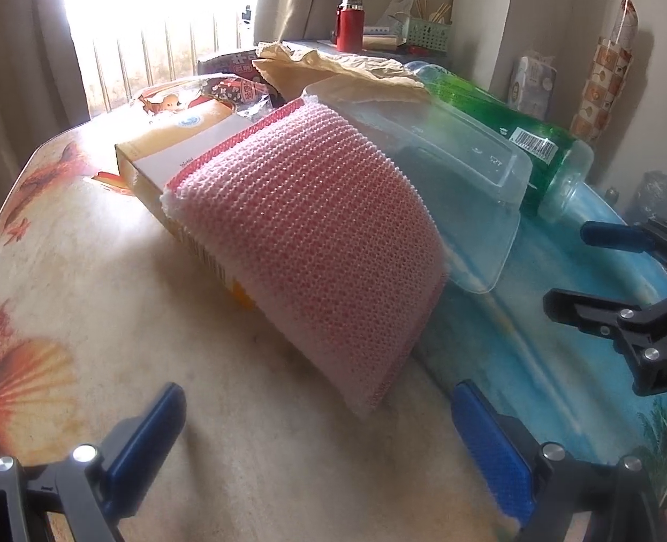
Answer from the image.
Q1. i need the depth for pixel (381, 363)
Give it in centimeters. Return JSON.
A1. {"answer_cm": 12.3}

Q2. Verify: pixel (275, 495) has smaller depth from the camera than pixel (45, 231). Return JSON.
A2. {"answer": true}

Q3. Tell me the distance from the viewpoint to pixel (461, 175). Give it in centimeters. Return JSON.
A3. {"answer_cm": 16.5}

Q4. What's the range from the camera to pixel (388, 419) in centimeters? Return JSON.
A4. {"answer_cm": 12.3}

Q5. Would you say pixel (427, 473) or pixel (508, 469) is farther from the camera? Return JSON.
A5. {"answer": "pixel (427, 473)"}

